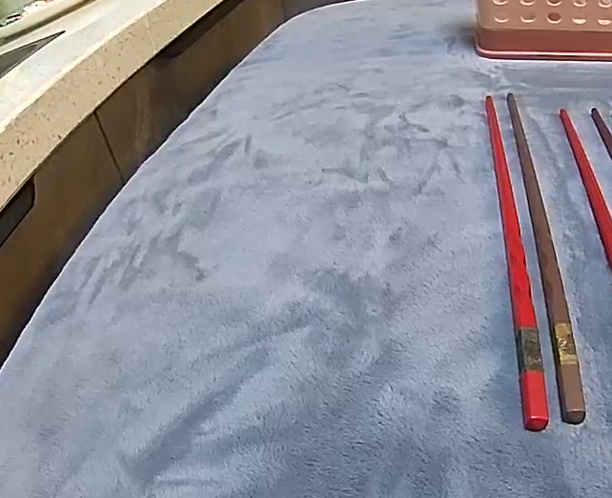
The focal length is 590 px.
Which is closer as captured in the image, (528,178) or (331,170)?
(528,178)

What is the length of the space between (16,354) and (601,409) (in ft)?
0.846

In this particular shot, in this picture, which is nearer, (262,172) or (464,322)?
(464,322)

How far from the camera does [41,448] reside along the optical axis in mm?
209

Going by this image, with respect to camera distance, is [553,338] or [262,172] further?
[262,172]

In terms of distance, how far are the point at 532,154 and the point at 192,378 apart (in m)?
0.202

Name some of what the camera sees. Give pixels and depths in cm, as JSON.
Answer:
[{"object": "blue-clothed bench", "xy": [294, 350], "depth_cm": 21.6}]

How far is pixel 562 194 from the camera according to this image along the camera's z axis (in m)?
0.258

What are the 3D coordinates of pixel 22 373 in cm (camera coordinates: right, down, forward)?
(-13.5, 5.1, 24.9)

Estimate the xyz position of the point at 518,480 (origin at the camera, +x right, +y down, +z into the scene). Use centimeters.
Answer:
(6.2, 6.7, 15.4)

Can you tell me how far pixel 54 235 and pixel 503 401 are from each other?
33.2 cm

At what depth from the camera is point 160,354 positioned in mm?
234

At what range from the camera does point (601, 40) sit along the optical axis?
37.7 cm

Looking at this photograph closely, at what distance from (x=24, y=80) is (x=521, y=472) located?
42.4 cm

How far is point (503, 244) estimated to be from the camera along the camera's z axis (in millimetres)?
238

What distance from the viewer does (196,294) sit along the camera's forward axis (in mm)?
258

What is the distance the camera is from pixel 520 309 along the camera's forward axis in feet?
0.663

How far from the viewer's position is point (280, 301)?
24.0 centimetres
